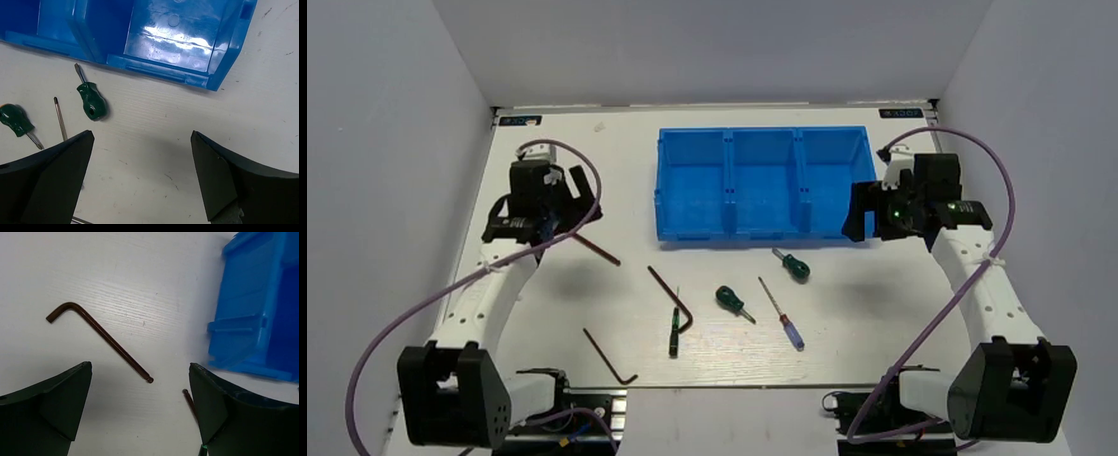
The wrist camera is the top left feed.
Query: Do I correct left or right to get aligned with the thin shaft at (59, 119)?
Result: Left, as far as I can tell.
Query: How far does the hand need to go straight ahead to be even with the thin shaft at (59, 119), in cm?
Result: It's 11.0 cm.
